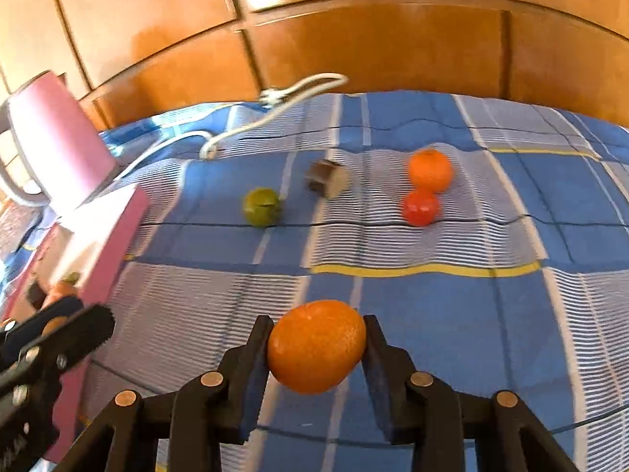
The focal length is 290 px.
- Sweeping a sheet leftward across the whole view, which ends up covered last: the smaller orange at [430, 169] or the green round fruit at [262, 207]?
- The green round fruit.
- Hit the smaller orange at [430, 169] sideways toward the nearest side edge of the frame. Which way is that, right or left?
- Right.
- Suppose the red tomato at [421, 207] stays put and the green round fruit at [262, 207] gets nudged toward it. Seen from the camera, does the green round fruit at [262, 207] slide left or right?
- Right.
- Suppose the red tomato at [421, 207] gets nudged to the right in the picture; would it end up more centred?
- No.
